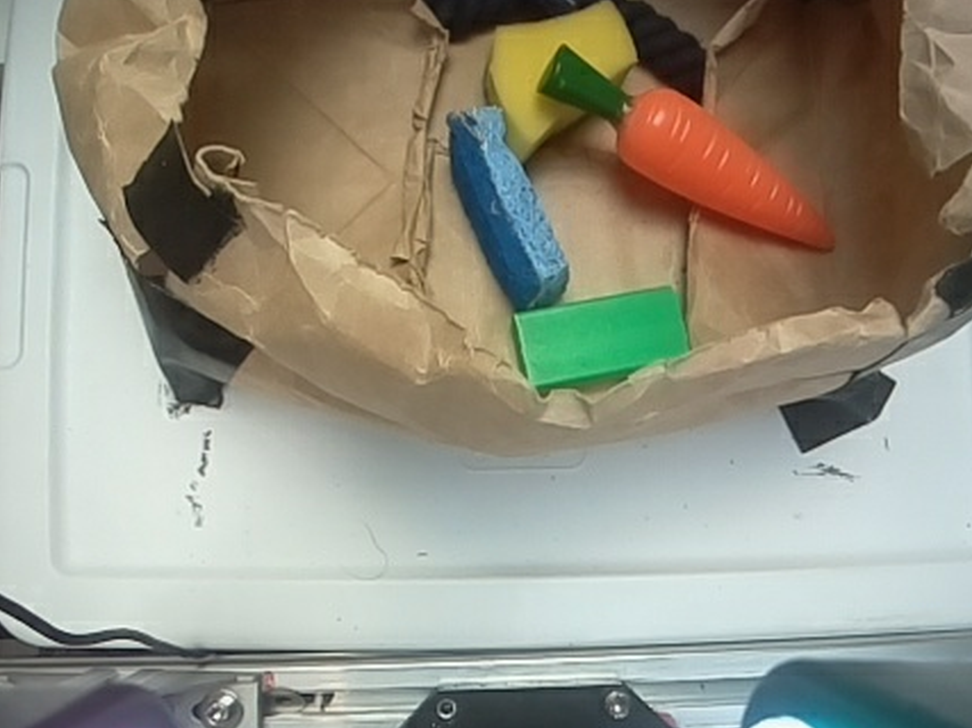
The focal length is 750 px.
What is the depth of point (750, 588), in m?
0.271
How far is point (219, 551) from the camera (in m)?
0.279
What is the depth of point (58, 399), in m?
0.285
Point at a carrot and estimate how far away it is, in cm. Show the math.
Pixel: (720, 169)
Opposite edges: (669, 191), (713, 116)
Apparent span = √((713 - 669)² + (191 - 116)²) = 87 px
True span ≈ 2.8 cm
Depth = focal length × true span / apparent span = 750 × 2.8 / 87 = 24.1 cm
